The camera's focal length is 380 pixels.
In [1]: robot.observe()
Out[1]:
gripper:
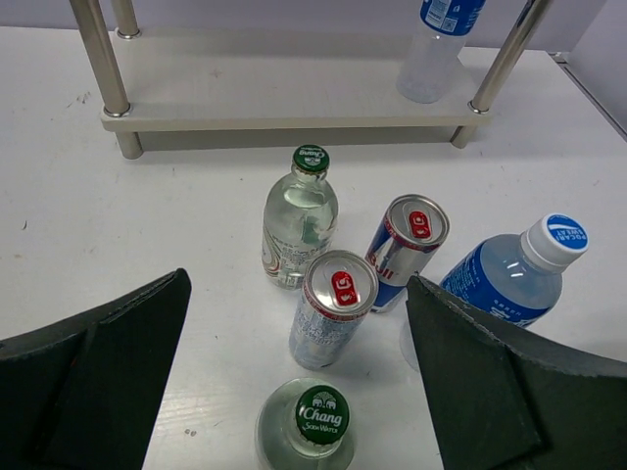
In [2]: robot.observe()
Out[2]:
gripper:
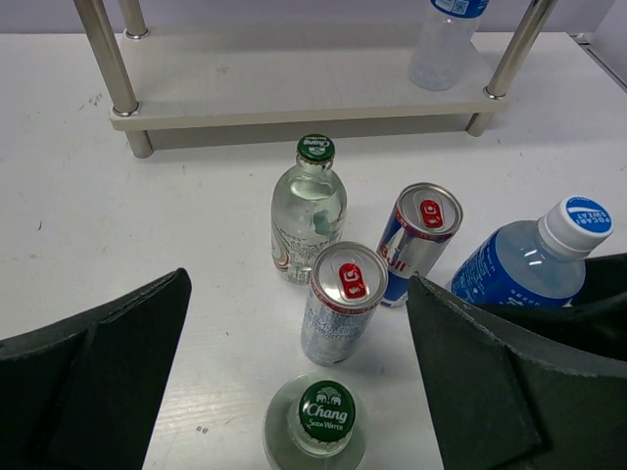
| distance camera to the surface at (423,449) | 13 in |
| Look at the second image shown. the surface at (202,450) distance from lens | 12 in |
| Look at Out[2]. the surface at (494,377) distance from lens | 3 in |
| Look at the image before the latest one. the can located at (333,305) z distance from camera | 10 in |
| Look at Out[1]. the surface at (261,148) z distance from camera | 20 in |
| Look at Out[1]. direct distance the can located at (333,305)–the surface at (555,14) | 32 in |
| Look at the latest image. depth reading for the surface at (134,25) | 20 in |
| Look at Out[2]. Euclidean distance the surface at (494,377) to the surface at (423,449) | 11 in |
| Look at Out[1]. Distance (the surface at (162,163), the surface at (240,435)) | 13 in |
